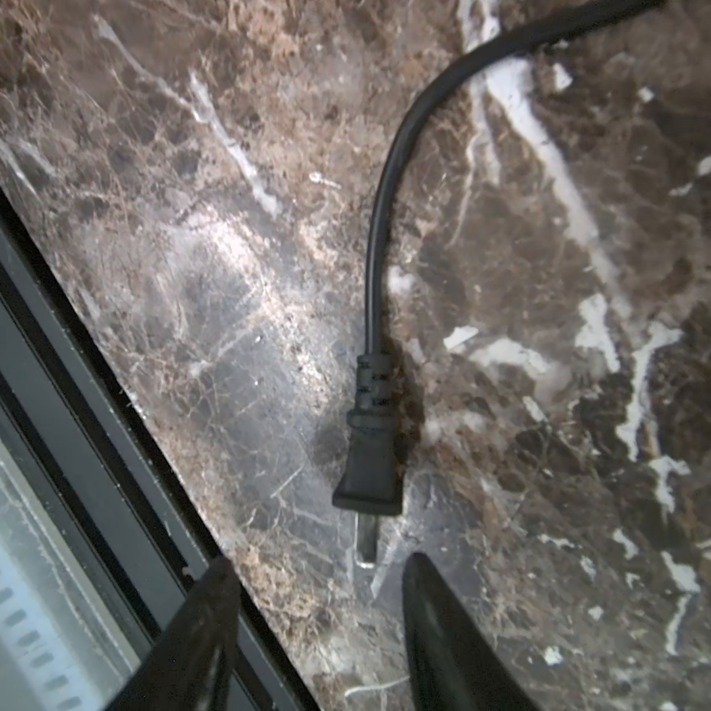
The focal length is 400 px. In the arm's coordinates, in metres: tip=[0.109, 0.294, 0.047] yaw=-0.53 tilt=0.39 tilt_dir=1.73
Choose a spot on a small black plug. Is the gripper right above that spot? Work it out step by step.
Small black plug: at (369, 490)
Spot straight below the gripper: (340, 523)
Offset right in the image ≈ 0.009 m
Offset up in the image ≈ 0.011 m
Image right, in the arm's axes = (cos(yaw), sin(yaw)) = (cos(-0.53), sin(-0.53)) = (0.863, -0.506)
Image up, in the arm's axes = (-sin(yaw), cos(yaw)) = (0.506, 0.863)
Move = offset right × image right + offset up × image up = 0.009 × (0.863, -0.506) + 0.011 × (0.506, 0.863) = (0.013, 0.005) m
New position = tip + move = (0.109, 0.294) + (0.013, 0.005) = (0.122, 0.299) m
Distance to move = √(0.013² + 0.005²) = 0.014 m
Lined up (within 0.02 m)? 0.014 < 0.02, so yes
